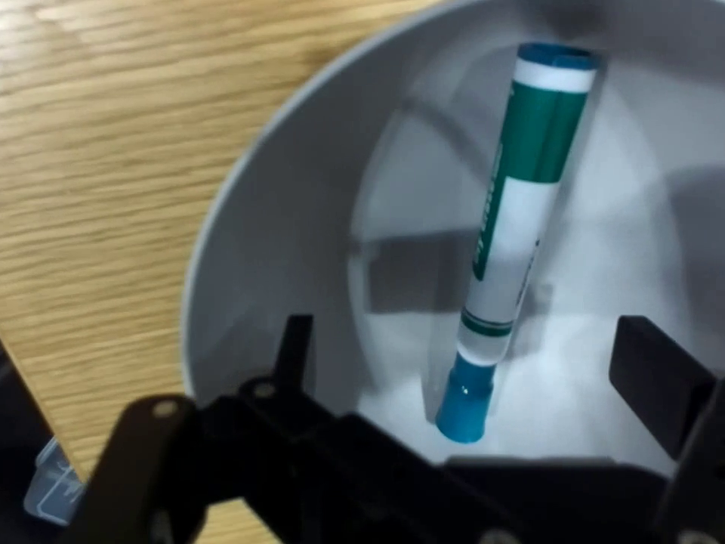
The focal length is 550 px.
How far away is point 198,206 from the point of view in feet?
0.583

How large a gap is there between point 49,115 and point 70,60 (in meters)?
0.018

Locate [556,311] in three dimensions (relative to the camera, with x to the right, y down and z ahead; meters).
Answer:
(0.072, 0.015, 0.206)

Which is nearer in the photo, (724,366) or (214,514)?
(724,366)

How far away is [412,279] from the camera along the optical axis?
0.644ft

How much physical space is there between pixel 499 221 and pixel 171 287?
0.365 feet

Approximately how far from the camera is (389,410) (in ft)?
0.689

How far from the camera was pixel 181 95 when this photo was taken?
16.2 centimetres

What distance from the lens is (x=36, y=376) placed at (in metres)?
0.201

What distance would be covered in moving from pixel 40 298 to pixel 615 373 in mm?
185

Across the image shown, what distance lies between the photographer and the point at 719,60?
125mm

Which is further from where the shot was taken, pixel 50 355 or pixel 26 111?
pixel 50 355

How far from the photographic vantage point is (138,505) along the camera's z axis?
82 mm

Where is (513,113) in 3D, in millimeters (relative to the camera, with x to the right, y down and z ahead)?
(39, -41, 145)

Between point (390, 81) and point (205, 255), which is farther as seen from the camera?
point (390, 81)

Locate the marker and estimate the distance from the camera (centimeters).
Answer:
[513,233], 15.7 centimeters

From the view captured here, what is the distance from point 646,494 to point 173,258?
5.93 inches

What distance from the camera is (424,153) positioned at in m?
0.177
